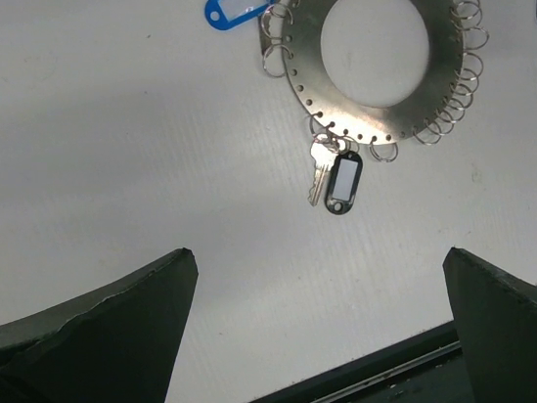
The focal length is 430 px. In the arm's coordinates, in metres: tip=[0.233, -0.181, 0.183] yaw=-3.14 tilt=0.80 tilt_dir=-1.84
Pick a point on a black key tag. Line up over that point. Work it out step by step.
Black key tag: pixel (345, 174)
Going straight down, the gripper lands at: (262, 207)
Offset right in the picture ≈ 0.061 m
Offset up in the picture ≈ 0.023 m
Picture right, in the arm's axes = (cos(yaw), sin(yaw)) = (cos(-3.14), sin(-3.14)) = (-1.000, -0.002)
Picture up, in the arm's axes = (-sin(yaw), cos(yaw)) = (0.002, -1.000)
Move = offset right × picture right + offset up × picture up = 0.061 × (-1.000, -0.002) + 0.023 × (0.002, -1.000) = (-0.061, -0.023) m
Goal = tip + move = (0.233, -0.181) + (-0.061, -0.023) = (0.172, -0.204) m
Length of the move = √((-0.061)² + (-0.023)²) = 0.065 m
Already lined up (within 0.02 m)? 0.065 ≥ 0.02, so no
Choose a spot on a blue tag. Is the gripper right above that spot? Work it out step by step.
Blue tag: pixel (242, 3)
Going straight down, the gripper lands at: (262, 207)
Offset right in the picture ≈ -0.014 m
Offset up in the picture ≈ 0.137 m
Picture right, in the arm's axes = (cos(yaw), sin(yaw)) = (cos(-3.14), sin(-3.14)) = (-1.000, -0.002)
Picture up, in the arm's axes = (-sin(yaw), cos(yaw)) = (0.002, -1.000)
Move = offset right × picture right + offset up × picture up = -0.014 × (-1.000, -0.002) + 0.137 × (0.002, -1.000) = (0.014, -0.137) m
Goal = tip + move = (0.233, -0.181) + (0.014, -0.137) = (0.247, -0.318) m
Length of the move = √(0.014² + (-0.137)²) = 0.138 m
Lined up (within 0.02 m)? 0.138 ≥ 0.02, so no
